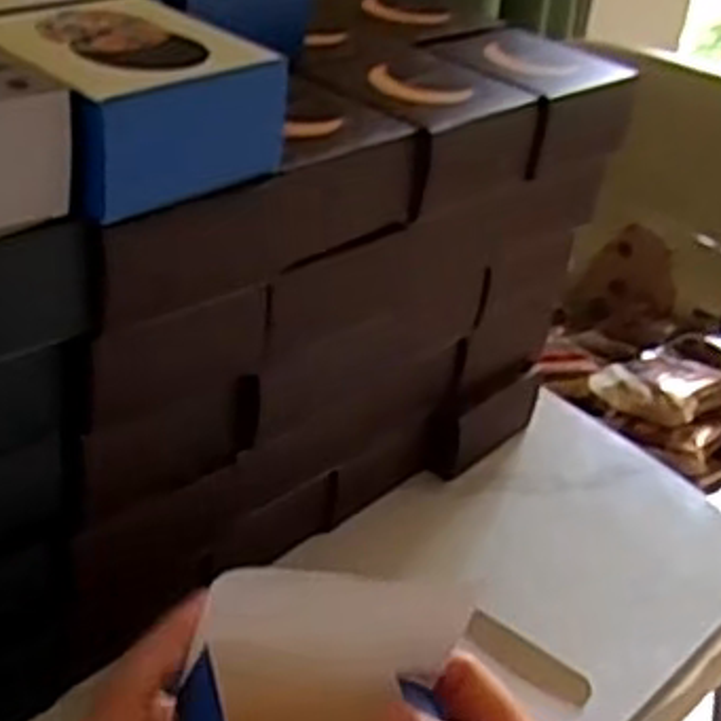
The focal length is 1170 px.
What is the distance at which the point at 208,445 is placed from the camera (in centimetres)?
51.1

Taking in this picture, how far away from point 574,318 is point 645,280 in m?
0.087

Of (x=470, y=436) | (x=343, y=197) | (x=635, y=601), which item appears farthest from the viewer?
(x=470, y=436)

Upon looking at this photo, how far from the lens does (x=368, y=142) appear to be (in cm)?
50.1

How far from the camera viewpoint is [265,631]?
0.343 metres

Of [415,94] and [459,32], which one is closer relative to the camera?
[415,94]

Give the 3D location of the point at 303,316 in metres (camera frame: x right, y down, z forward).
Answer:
(-0.025, -0.019, 0.511)

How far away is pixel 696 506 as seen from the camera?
0.688 m

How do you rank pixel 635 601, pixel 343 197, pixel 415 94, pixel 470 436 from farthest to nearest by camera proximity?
pixel 470 436 → pixel 635 601 → pixel 415 94 → pixel 343 197

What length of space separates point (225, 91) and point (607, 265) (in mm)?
735

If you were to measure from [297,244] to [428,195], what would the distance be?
8.2 cm

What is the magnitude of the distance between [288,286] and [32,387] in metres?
0.114

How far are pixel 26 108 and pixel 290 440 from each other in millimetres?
228

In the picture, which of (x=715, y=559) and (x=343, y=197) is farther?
(x=715, y=559)

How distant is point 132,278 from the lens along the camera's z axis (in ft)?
1.391

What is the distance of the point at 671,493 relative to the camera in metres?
0.693

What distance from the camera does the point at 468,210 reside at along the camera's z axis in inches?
22.69

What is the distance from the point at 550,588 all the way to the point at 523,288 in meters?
0.168

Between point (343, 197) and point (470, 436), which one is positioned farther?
point (470, 436)

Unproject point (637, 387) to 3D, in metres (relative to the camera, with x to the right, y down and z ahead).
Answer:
(0.211, 0.021, 0.895)

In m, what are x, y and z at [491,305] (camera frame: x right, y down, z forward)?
(0.072, -0.030, 0.646)

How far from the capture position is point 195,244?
44.3 cm

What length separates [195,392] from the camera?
48.6cm
